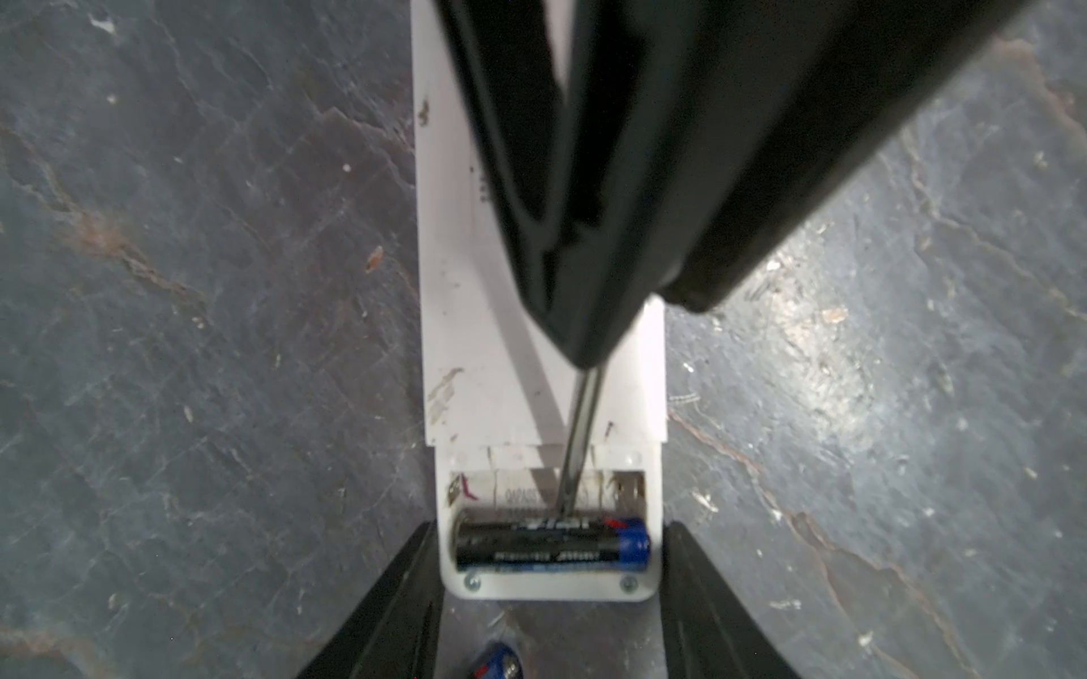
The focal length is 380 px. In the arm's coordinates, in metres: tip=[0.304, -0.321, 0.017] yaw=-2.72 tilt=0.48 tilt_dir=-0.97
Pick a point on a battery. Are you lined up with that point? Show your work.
Battery: pixel (571, 543)
Where the gripper would land: (547, 548)
Error right in the picture ≈ 0.006 m
Error up in the picture ≈ 0.006 m
Picture right, in the arm's axes = (cos(yaw), sin(yaw)) = (cos(-2.72), sin(-2.72)) = (-0.912, -0.409)
Picture up, in the arm's axes = (-sin(yaw), cos(yaw)) = (0.409, -0.912)
Move = error right * picture right + error up * picture up = 0.006 * (-0.912, -0.409) + 0.006 * (0.409, -0.912) = (-0.003, -0.008) m
Goal = tip + move = (0.304, -0.321) + (-0.003, -0.008) = (0.301, -0.329) m
Length of the move = sqrt((-0.003)^2 + (-0.008)^2) = 0.009 m
Lined up (within 0.02 m)? 0.009 < 0.02, so yes
